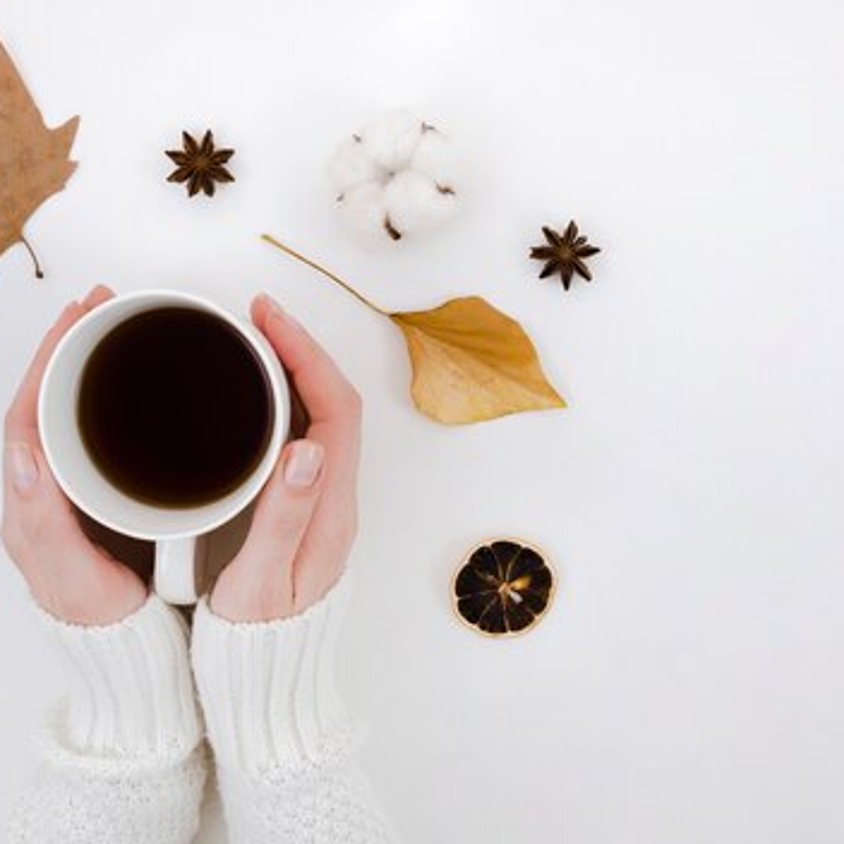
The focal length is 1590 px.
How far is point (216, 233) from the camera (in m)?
0.655
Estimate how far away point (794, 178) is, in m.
0.661
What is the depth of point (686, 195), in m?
0.659
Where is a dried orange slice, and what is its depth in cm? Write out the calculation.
Pixel: (504, 588)
Opposite edges: (461, 617), (545, 559)
Size in pixels = √((545 - 461)² + (617 - 559)²) = 102 px
Physical size ≈ 4.2 cm
Distance = focal length · physical size / size in pixels = 1590 · 4.2 / 102 = 65.5 cm
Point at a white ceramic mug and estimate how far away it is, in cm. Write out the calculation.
Pixel: (111, 497)
Opposite edges: (106, 303), (193, 603)
Size in pixels = √((193 - 106)² + (603 - 303)²) = 312 px
Physical size ≈ 11.0 cm
Distance = focal length · physical size / size in pixels = 1590 · 11.0 / 312 = 56.1 cm
